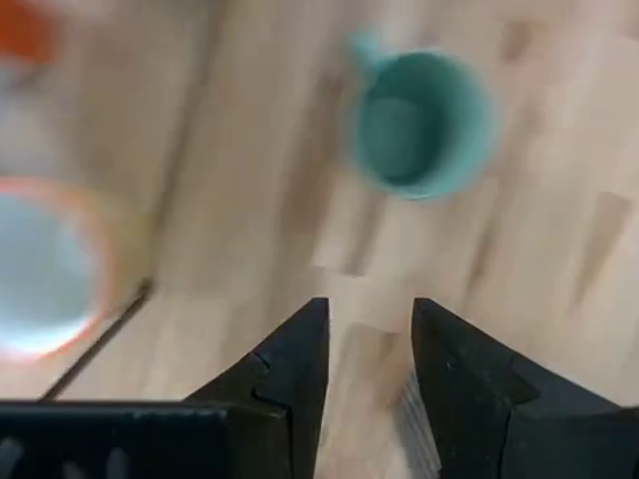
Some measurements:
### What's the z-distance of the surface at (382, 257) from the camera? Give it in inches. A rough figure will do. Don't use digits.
Fourteen inches.

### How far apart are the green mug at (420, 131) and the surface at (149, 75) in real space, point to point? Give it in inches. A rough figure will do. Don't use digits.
Eight inches.

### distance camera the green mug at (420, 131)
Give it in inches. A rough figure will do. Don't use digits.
Fourteen inches.

